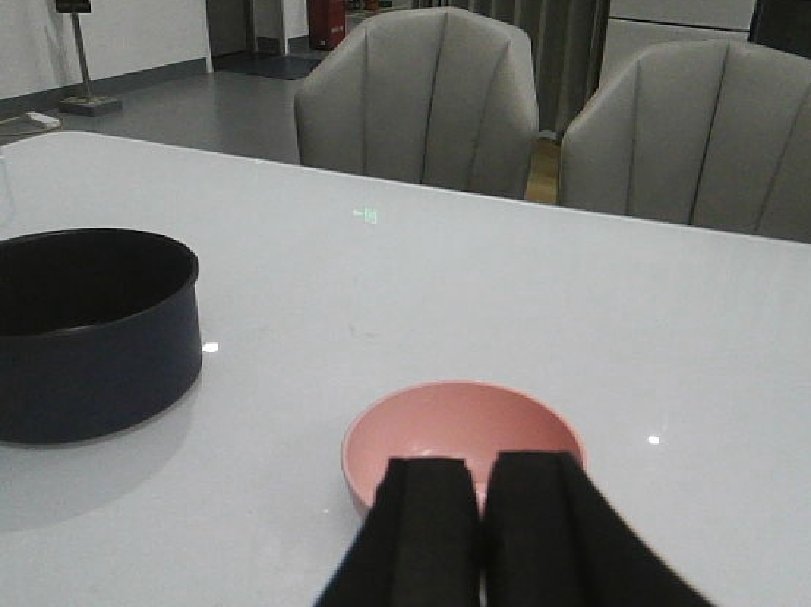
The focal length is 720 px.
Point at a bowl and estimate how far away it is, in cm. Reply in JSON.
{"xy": [461, 439], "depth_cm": 46.2}
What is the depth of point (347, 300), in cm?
67.4
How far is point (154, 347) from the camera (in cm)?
47.4
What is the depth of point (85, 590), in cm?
37.5
